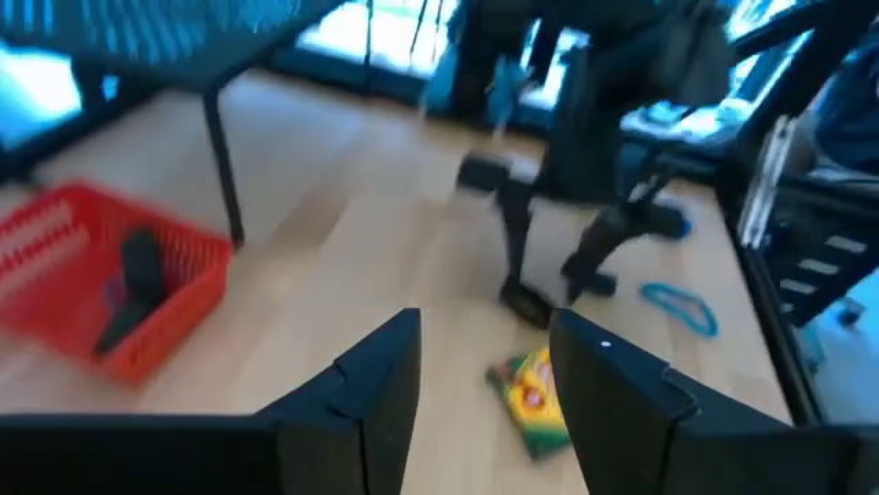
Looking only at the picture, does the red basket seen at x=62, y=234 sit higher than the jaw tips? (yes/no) Yes.
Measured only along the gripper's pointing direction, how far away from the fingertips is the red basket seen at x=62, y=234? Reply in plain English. In the pointing direction, the distance still to close between the jaws and the red basket seen at x=62, y=234 is 0.228 m.
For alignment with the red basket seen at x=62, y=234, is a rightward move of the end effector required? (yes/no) No
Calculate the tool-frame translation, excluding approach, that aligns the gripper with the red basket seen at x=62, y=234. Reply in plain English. Aligning the claw with the red basket seen at x=62, y=234 in the gripper frame takes 0.307 m left and 0.048 m down.
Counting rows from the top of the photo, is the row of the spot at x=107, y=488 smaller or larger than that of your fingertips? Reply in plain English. The row number is larger for the spot at x=107, y=488.
